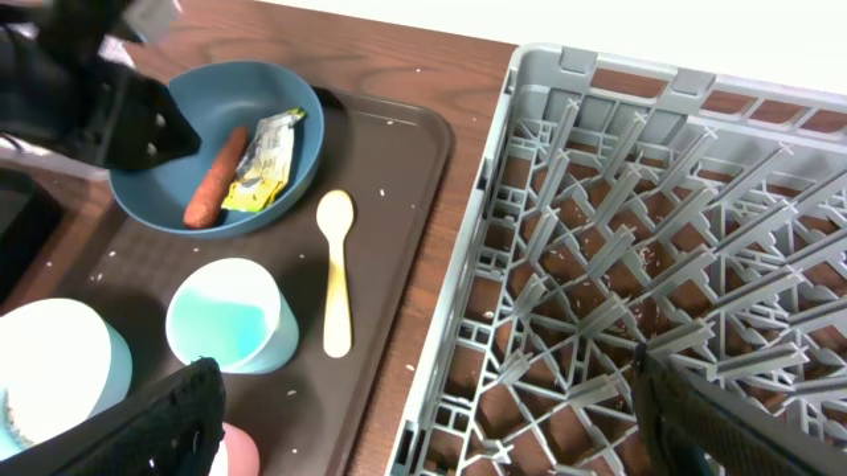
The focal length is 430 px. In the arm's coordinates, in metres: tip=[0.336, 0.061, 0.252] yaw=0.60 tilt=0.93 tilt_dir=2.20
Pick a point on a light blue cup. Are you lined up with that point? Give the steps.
Light blue cup: pixel (230, 324)
Spot straight below the gripper: (435, 445)
Offset right in the image ≈ -0.153 m
Offset up in the image ≈ 0.081 m
Image right, in the arm's axes = (cos(yaw), sin(yaw)) = (cos(0.60), sin(0.60)) = (0.825, 0.565)
Image up, in the arm's axes = (-sin(yaw), cos(yaw)) = (-0.565, 0.825)
Move = offset right · image right + offset up · image up = -0.153 · (0.825, 0.565) + 0.081 · (-0.565, 0.825) = (-0.172, -0.020) m
Goal = tip + move = (0.336, 0.061) + (-0.172, -0.020) = (0.164, 0.041) m
Length of the move = √((-0.172)² + (-0.020)²) = 0.173 m
Lined up (within 0.02 m)? 0.173 ≥ 0.02, so no
